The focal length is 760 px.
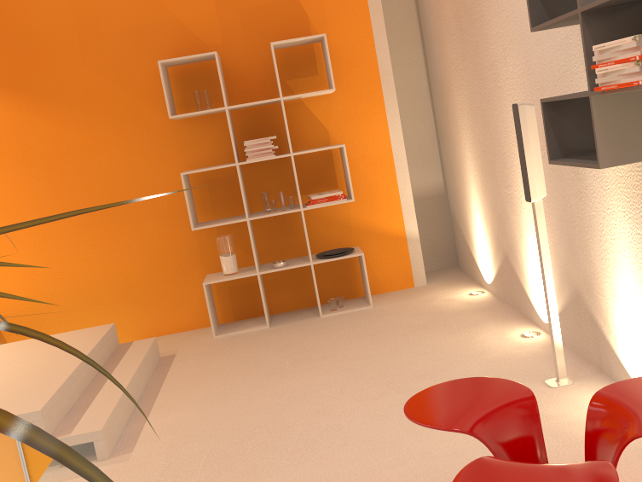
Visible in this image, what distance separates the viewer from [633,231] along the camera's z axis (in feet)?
9.62

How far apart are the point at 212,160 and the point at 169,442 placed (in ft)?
8.47

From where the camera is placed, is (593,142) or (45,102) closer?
(593,142)

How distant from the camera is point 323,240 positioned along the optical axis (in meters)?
5.88

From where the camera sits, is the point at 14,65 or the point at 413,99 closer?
the point at 14,65

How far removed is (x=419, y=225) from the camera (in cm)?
642

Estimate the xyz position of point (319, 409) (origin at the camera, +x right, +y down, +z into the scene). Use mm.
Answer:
(-7, 832, 3753)

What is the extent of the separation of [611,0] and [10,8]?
4.61 meters

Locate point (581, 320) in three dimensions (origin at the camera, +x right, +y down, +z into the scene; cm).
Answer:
(129, 39, 368)

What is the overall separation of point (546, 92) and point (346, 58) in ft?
7.85

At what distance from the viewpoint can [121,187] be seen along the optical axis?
226 inches

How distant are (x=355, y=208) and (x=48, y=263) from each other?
2.36m

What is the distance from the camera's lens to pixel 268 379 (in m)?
4.38

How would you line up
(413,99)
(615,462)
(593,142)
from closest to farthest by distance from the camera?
1. (615,462)
2. (593,142)
3. (413,99)

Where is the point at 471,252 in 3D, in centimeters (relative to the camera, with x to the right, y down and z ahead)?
(115, 9, 574)

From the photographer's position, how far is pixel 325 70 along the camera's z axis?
5.71m

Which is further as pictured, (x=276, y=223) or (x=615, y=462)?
(x=276, y=223)

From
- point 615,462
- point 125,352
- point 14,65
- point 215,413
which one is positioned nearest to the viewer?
point 615,462

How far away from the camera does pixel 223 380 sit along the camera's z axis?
14.8 feet

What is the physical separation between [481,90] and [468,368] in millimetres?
1779

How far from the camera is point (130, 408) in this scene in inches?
166

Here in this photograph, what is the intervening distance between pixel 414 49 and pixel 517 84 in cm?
239

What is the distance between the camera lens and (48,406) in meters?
3.69
